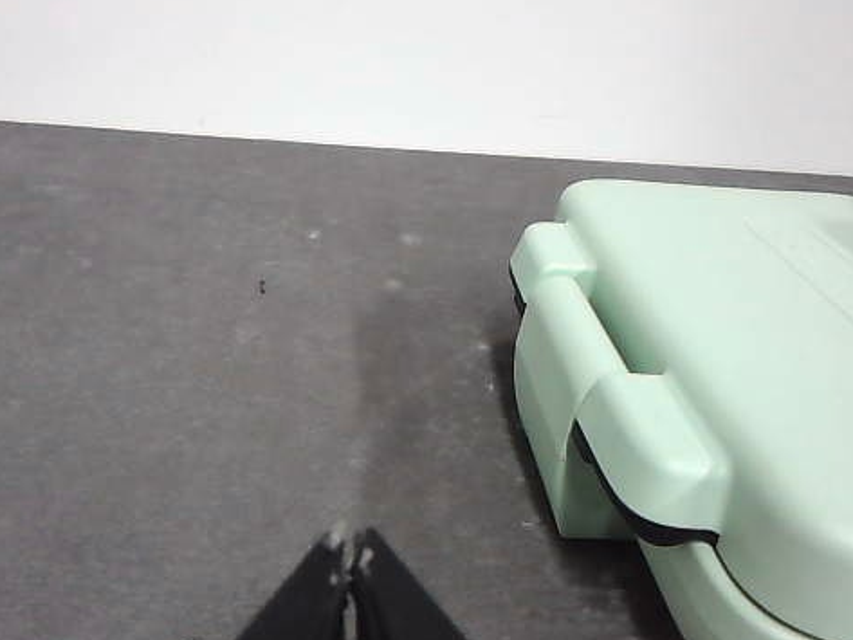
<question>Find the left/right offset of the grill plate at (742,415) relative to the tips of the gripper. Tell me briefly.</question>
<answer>Maybe 108 millimetres to the right.</answer>
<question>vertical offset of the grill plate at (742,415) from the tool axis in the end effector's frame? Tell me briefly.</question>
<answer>Go 23 millimetres down.</answer>
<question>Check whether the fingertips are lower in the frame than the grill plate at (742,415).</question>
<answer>Yes.</answer>
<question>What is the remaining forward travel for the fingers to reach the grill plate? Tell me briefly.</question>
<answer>104 millimetres ahead.</answer>
